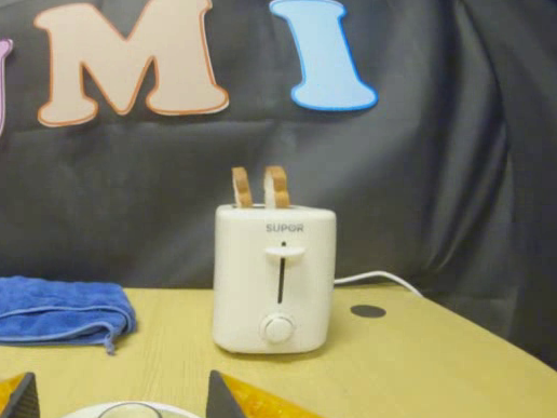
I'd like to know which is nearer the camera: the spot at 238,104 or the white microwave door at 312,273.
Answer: No white microwave door in this image.
Along the viewing direction, how far away is the spot at 288,304, in inches?
Answer: Around 13.7 in.
How far off is the table at 408,382 from whoever took this picture, in inches?
Answer: Around 11.6 in.
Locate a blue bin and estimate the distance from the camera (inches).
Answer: Not visible.
distance the spot at 66,284 and the spot at 359,165
I need it in inches.
Answer: Around 22.1 in.
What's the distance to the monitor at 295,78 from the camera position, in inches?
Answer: Not in view.
